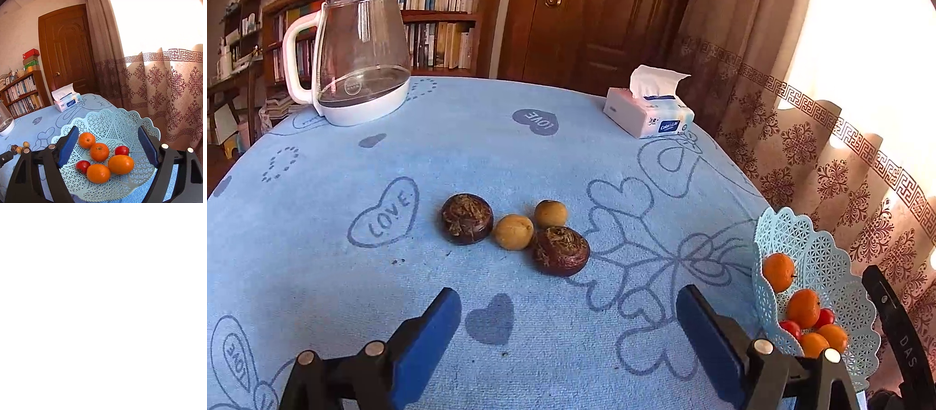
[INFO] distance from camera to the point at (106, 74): 103.5 centimetres.
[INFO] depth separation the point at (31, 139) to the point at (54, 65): 97.7 centimetres.
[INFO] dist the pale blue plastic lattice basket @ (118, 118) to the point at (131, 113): 3.9 centimetres.
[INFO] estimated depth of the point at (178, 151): 5.6 centimetres.
